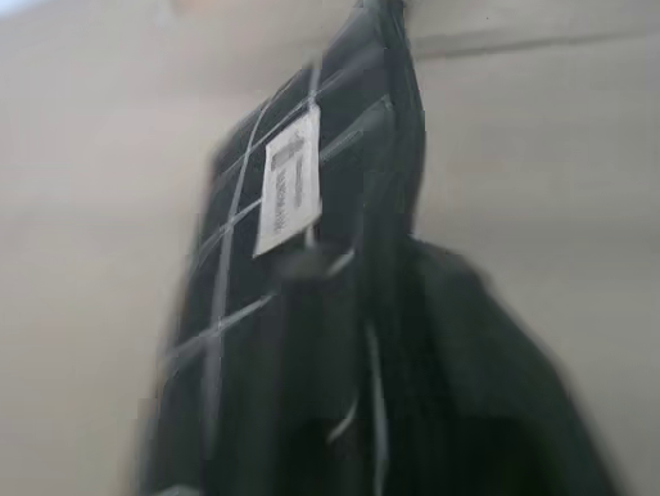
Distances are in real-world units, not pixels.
The distance of point <385, 289> from point <163, 368> is about 9.4 cm.
Between point <457, 321> and point <163, 368>, the one more in the foreground is point <457, 321>.
Seen from the camera, of point <645, 441> and point <500, 324> the further one is point <645, 441>.
Measured point to point, point <500, 324> and point <457, 321> are 0.7 cm apart.
